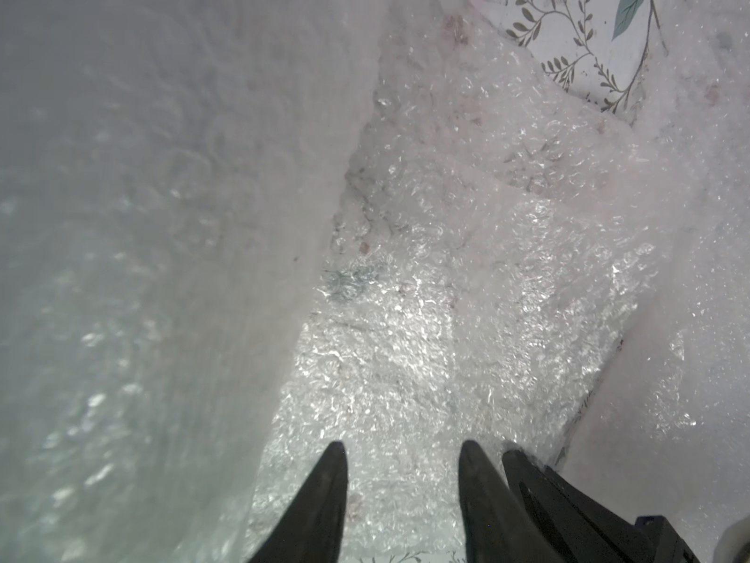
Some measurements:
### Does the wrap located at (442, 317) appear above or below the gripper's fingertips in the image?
above

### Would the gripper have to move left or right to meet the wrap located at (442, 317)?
right

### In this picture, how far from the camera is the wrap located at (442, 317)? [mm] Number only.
174

